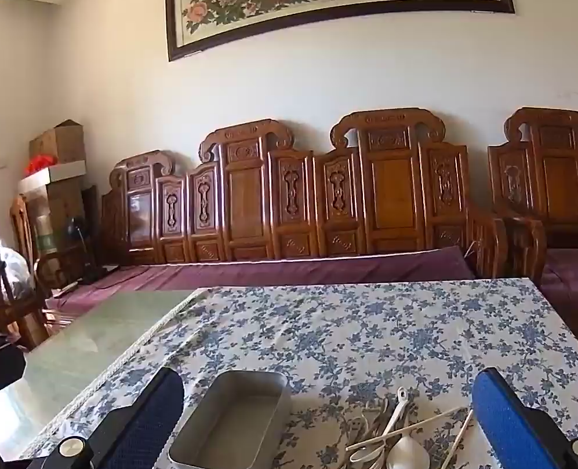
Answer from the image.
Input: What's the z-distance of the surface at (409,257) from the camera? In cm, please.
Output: Roughly 141.4 centimeters.
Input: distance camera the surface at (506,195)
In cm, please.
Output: Roughly 136.6 centimeters.
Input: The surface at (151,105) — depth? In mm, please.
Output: Roughly 1924 millimeters.
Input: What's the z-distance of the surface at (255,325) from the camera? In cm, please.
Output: Roughly 81.8 centimeters.
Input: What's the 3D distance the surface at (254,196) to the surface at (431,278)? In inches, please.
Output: Roughly 37.3 inches.
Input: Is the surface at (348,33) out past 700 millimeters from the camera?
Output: Yes.
